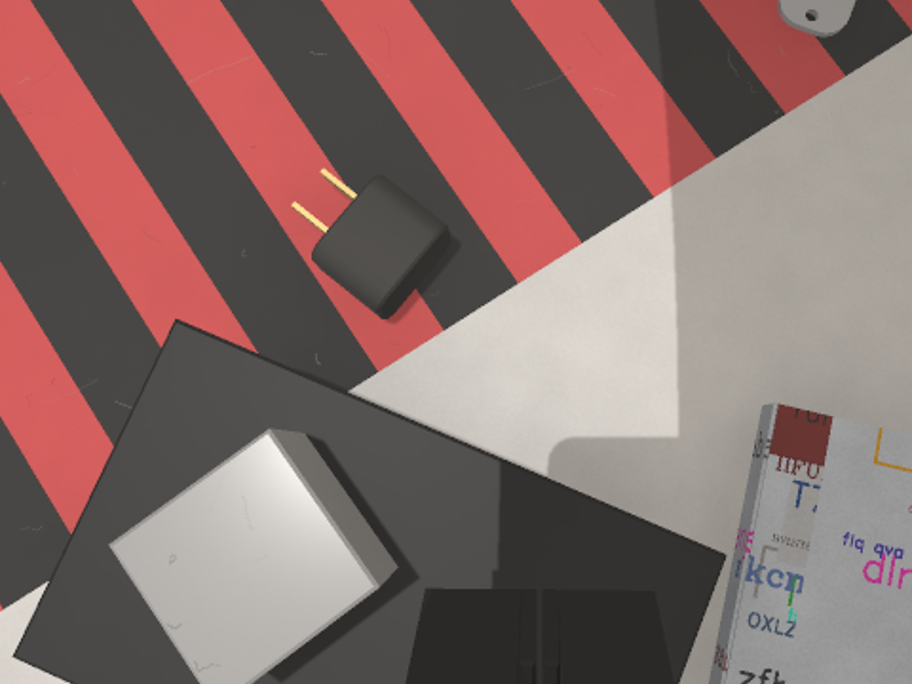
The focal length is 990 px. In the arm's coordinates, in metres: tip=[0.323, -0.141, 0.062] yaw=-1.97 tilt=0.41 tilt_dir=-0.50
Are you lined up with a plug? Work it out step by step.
Plug: at (379, 244)
Spot straight below the gripper: (526, 587)
Gap right in the image ≈ -0.038 m
Gap up in the image ≈ 0.083 m
Image right, in the arm's axes = (cos(yaw), sin(yaw)) = (cos(-1.97), sin(-1.97)) = (-0.389, -0.921)
Image up, in the arm's axes = (-sin(yaw), cos(yaw)) = (0.921, -0.389)
Move = gap right × image right + gap up × image up = -0.038 × (-0.389, -0.921) + 0.083 × (0.921, -0.389) = (0.091, 0.003) m
Goal = tip + move = (0.323, -0.141) + (0.091, 0.003) = (0.414, -0.138) m
Length of the move = √(0.091² + 0.003²) = 0.091 m
Lined up (within 0.02 m)? 0.091 ≥ 0.02, so no
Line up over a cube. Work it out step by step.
Cube: at (253, 561)
Spot straight below the gripper: (526, 587)
Gap right in the image ≈ -0.046 m
Gap up in the image ≈ 0.008 m
Image right, in the arm's axes = (cos(yaw), sin(yaw)) = (cos(-1.97), sin(-1.97)) = (-0.389, -0.921)
Image up, in the arm's axes = (-sin(yaw), cos(yaw)) = (0.921, -0.389)
Move = gap right × image right + gap up × image up = -0.046 × (-0.389, -0.921) + 0.008 × (0.921, -0.389) = (0.025, 0.039) m
Goal = tip + move = (0.323, -0.141) + (0.025, 0.039) = (0.348, -0.102) m
Length of the move = √(0.025² + 0.039²) = 0.046 m
Lined up already (within 0.02 m)? 0.046 ≥ 0.02, so no
